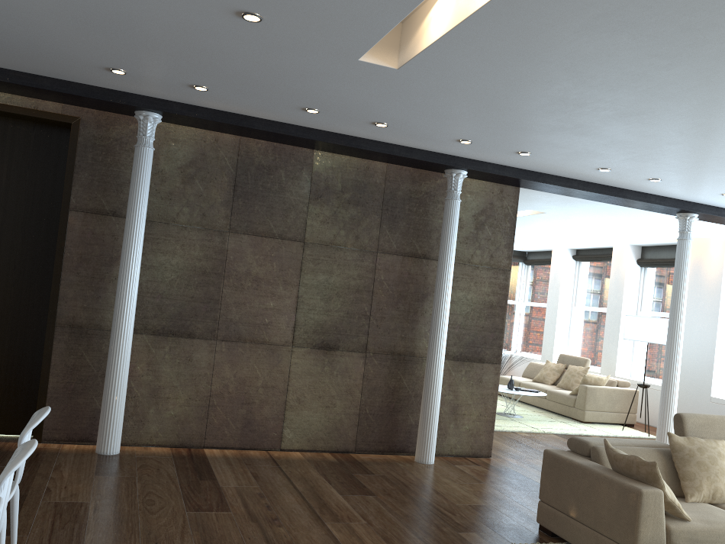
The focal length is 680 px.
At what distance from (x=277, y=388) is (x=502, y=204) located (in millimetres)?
3036

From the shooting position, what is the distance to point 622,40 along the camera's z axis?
3.50 m

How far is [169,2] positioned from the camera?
3644 millimetres

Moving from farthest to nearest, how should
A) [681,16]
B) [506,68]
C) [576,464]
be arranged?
[576,464] → [506,68] → [681,16]

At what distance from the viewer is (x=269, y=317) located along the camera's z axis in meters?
6.37

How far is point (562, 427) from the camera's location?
9593mm

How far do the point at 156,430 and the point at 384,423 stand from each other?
7.18ft

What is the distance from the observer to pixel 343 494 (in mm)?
5259

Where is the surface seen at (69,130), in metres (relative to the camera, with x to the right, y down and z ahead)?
(-2.61, -1.26, 6.01)

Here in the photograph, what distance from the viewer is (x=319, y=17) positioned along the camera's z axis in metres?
3.62

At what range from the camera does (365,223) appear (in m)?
6.69

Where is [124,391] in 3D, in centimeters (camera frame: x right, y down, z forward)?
(-201, 100, 568)

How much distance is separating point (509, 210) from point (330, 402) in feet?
9.10

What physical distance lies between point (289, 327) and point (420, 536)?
255 centimetres

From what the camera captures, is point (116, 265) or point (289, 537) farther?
point (116, 265)

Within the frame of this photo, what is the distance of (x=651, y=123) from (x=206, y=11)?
315cm

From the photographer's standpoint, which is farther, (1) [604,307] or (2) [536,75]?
(1) [604,307]

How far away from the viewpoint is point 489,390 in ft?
23.5

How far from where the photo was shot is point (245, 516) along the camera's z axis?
450 cm

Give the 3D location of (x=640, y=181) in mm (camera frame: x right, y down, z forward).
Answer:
(2776, -898, 6787)

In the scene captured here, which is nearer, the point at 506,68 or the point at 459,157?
the point at 506,68

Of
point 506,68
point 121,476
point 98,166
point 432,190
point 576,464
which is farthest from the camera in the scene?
point 432,190

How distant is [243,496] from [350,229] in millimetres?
2790
